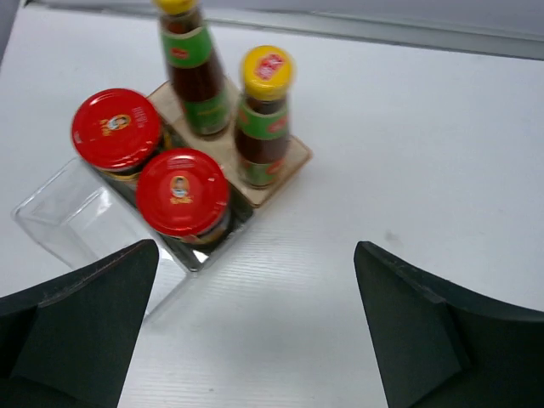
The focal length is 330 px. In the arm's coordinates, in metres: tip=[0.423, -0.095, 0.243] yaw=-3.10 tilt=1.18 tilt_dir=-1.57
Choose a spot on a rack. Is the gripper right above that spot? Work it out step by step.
Rack: pixel (64, 212)
Spot straight below the gripper: (245, 283)
Gap right in the picture ≈ -0.198 m
Gap up in the picture ≈ 0.072 m
Picture right, in the arm's axes = (cos(yaw), sin(yaw)) = (cos(-3.10), sin(-3.10)) = (-0.999, -0.042)
Picture up, in the arm's axes = (-sin(yaw), cos(yaw)) = (0.042, -0.999)
Move = gap right × picture right + gap up × picture up = -0.198 × (-0.999, -0.042) + 0.072 × (0.042, -0.999) = (0.201, -0.064) m
New position = tip + move = (0.423, -0.095) + (0.201, -0.064) = (0.624, -0.159) m
Distance to move = √(0.201² + (-0.064)²) = 0.211 m
Lined up (within 0.02 m)? 0.211 ≥ 0.02, so no
